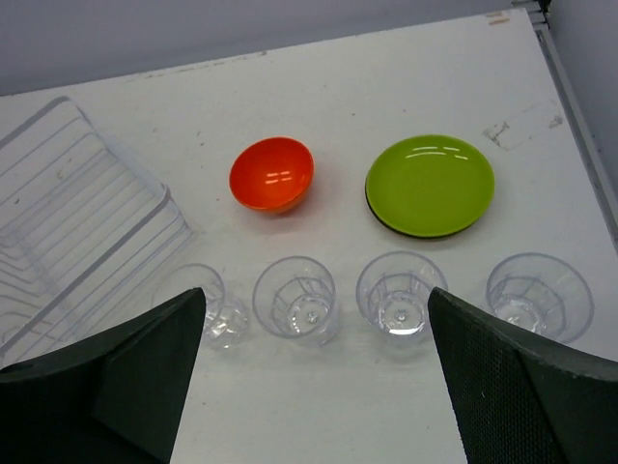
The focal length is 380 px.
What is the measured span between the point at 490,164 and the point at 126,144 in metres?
0.581

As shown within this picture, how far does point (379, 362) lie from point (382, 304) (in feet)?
0.208

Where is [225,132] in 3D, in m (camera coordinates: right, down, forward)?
(-0.148, -0.170, 0.613)

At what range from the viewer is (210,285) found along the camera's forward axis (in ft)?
1.616

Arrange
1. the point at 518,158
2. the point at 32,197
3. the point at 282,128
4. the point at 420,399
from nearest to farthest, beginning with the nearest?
the point at 420,399, the point at 518,158, the point at 282,128, the point at 32,197

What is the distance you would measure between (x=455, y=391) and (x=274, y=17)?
2.327ft

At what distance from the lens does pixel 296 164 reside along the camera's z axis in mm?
508

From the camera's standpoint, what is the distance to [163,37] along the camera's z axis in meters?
0.703

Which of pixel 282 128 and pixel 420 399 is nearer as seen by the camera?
pixel 420 399

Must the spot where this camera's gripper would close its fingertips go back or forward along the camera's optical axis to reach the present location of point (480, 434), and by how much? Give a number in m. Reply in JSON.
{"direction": "back", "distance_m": 0.046}

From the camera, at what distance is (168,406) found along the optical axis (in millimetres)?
112

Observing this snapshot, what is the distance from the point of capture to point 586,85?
0.528 metres

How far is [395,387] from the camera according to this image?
39.5cm

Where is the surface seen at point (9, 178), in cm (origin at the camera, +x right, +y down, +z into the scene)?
(-55.3, -10.7, 67.4)

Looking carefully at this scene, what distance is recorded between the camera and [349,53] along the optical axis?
64.1cm

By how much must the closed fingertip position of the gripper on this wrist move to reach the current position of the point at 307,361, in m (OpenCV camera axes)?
(-0.009, 0.120, 0.276)

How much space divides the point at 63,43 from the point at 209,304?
2.052ft

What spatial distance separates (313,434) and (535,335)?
348 mm

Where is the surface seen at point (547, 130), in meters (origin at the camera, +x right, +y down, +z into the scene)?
(0.305, -0.143, 0.497)

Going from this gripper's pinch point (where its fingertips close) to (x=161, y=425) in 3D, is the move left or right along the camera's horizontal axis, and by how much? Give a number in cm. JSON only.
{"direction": "left", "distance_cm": 4.3}

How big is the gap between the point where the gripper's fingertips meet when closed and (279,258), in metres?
0.345

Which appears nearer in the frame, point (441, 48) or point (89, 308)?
point (89, 308)

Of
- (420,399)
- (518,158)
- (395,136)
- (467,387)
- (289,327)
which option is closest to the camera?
(467,387)

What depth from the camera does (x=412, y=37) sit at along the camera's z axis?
2.062 ft

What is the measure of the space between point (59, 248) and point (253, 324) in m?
0.350

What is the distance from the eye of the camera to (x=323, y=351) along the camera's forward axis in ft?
1.400

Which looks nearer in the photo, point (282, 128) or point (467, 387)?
point (467, 387)
